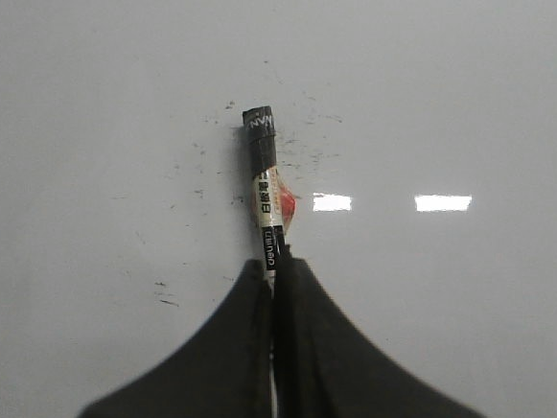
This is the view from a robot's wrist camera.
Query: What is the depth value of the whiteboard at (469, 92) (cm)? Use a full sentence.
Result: The estimated depth of the whiteboard at (469, 92) from the camera is 33.7 centimeters.
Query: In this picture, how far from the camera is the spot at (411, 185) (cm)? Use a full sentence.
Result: From the viewpoint of this photo, the spot at (411, 185) is 33.4 centimeters away.
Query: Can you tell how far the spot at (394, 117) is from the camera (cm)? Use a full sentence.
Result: The camera is separated from the spot at (394, 117) by 33.6 centimeters.
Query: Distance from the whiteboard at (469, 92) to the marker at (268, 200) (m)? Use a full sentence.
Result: The straight-line distance between the marker at (268, 200) and the whiteboard at (469, 92) is 0.166 meters.
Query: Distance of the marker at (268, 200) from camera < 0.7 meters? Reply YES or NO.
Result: YES
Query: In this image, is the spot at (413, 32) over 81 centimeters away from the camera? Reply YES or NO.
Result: NO
